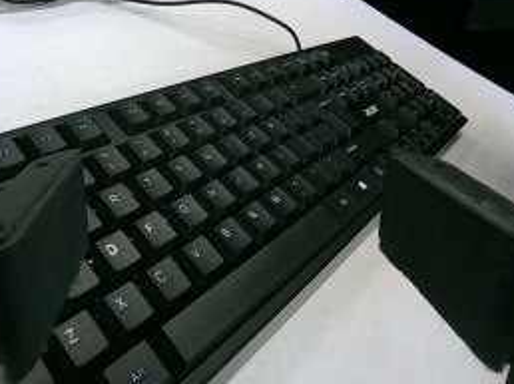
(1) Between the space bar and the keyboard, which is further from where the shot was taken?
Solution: the keyboard
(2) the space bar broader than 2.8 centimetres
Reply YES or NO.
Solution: NO
